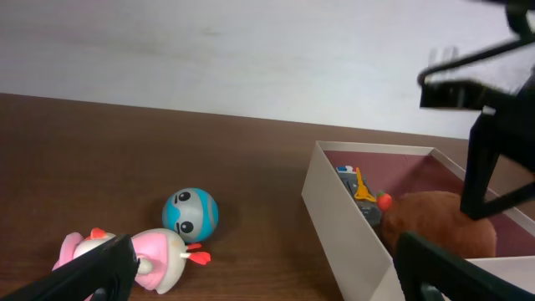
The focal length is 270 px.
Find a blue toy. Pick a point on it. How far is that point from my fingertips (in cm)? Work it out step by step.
Where the fingertips would meet: pixel (265, 247), depth ~ 9.5 cm
Blue toy: pixel (191, 212), depth ~ 27.1 cm
Forward = object depth - fingertip depth = 27.1 - 9.5 = 17.6 cm
Right of the fingertips ~ -7.6 cm
Down from the fingertips ~ 2.8 cm
Total distance = sqrt(forward**2 + right**2 + down**2) = sqrt(17.6**2 + (-7.6)**2 + 2.8**2) = 19.4 cm
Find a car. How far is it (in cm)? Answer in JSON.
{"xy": [359, 188], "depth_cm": 34.5}
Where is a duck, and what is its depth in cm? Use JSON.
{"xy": [159, 256], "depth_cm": 23.2}
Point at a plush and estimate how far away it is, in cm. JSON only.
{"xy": [435, 221], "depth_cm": 29.4}
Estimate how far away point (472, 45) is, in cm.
60.4
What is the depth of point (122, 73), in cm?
55.3
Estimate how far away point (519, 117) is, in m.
0.182
